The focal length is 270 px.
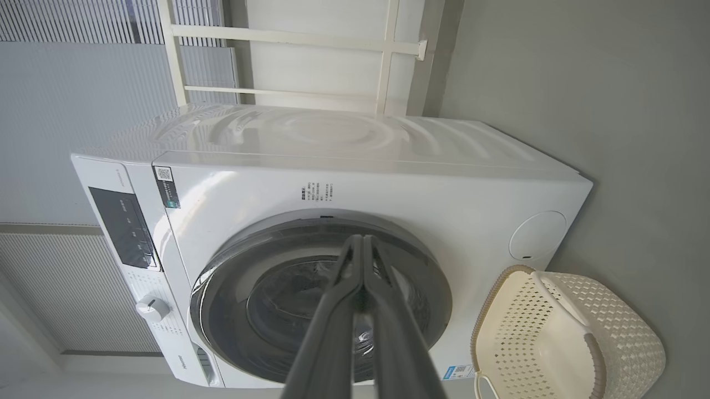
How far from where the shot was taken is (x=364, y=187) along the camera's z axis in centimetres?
37.9

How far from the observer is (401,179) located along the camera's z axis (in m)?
0.37

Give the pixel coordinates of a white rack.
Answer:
(383, 72)

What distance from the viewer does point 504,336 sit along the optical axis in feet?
1.69

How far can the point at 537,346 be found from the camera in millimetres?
517

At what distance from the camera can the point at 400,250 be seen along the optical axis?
1.255ft

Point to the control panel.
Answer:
[125,227]

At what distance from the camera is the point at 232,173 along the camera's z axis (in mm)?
360

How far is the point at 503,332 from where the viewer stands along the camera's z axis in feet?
1.69

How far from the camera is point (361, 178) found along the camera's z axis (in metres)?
0.37
